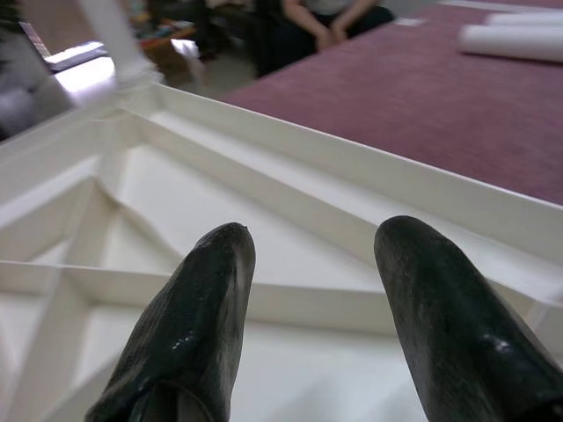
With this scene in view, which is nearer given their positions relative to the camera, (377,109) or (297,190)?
(297,190)

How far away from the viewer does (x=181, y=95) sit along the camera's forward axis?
352mm

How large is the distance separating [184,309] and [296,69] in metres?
0.461

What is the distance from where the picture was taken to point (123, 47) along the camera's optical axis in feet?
1.268

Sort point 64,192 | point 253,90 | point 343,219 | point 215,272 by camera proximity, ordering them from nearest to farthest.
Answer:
point 215,272 < point 343,219 < point 64,192 < point 253,90

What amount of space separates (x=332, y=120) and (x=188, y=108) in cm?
14.3

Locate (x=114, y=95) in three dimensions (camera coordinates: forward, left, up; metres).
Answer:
(0.344, 0.166, 0.112)

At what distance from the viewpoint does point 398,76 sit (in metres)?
0.388

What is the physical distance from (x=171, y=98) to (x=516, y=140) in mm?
316

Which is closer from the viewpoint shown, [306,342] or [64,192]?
[306,342]

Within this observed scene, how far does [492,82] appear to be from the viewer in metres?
0.333

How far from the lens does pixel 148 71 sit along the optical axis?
40.2 cm

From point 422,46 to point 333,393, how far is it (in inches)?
17.13

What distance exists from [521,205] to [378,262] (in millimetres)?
106

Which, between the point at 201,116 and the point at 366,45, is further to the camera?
the point at 366,45

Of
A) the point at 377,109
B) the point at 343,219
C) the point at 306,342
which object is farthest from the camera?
the point at 377,109

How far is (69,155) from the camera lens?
32.4 cm

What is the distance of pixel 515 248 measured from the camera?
17.4 centimetres

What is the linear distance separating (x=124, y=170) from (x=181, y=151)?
58 millimetres

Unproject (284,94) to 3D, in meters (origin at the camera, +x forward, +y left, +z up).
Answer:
(0.420, 0.001, 0.137)

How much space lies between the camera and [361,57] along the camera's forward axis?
0.456 metres

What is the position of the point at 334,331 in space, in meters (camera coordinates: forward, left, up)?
(0.159, -0.022, -0.054)

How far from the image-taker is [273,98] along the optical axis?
1.369 feet
